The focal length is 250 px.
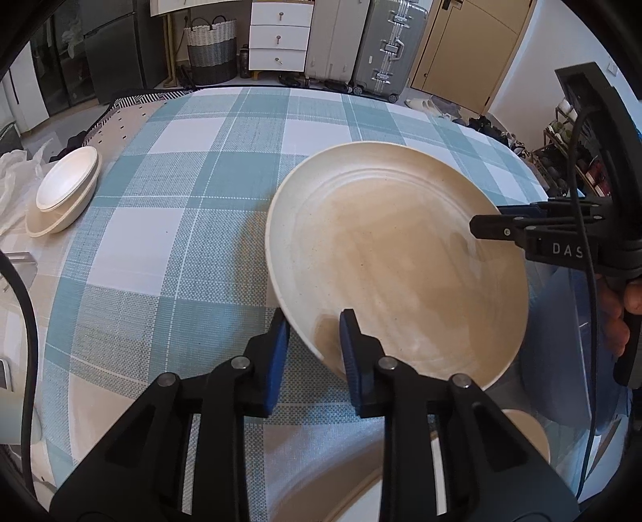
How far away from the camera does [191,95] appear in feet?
0.956

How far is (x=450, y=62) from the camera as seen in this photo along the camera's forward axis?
140.5cm

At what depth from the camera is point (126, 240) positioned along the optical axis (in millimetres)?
158

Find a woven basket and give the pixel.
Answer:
(212, 46)

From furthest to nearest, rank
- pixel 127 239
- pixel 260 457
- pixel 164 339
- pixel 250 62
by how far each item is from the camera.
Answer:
pixel 250 62 > pixel 127 239 > pixel 164 339 > pixel 260 457

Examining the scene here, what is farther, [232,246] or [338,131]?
[338,131]

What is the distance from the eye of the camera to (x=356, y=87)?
4.269 ft

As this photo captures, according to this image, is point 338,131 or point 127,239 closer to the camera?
point 127,239

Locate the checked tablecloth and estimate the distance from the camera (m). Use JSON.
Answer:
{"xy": [180, 200], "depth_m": 0.184}

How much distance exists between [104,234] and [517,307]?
341mm

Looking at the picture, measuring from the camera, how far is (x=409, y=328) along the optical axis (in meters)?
0.143

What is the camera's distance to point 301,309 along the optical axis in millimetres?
125

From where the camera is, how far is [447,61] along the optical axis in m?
1.409

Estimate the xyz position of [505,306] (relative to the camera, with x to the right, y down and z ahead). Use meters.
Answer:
(0.147, 0.042, 0.144)

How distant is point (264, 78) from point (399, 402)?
5.727 ft

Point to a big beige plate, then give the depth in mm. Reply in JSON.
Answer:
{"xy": [393, 261], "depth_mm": 166}

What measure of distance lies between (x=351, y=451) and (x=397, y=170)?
8.13 inches

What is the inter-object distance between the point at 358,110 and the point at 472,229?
24.1cm

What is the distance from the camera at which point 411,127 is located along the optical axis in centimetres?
30.8

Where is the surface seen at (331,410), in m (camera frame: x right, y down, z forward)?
(0.010, 0.092, 0.122)
